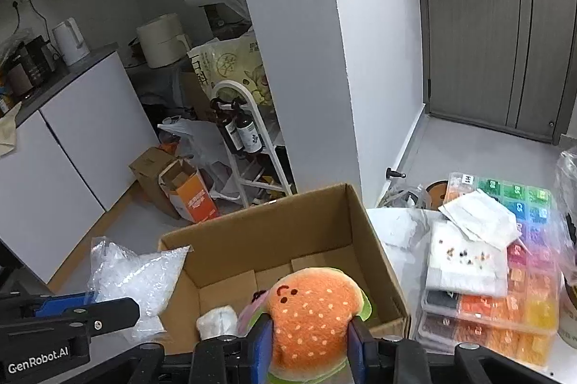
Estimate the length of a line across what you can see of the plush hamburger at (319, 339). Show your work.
Actual span ≈ 4.8 cm
Edge pixels: (313, 267), (323, 379)
Apparent span = √((323 − 313)² + (379 − 267)²) = 112 px
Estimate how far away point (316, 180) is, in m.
1.184
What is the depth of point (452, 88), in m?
1.623
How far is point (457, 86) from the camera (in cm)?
160.1
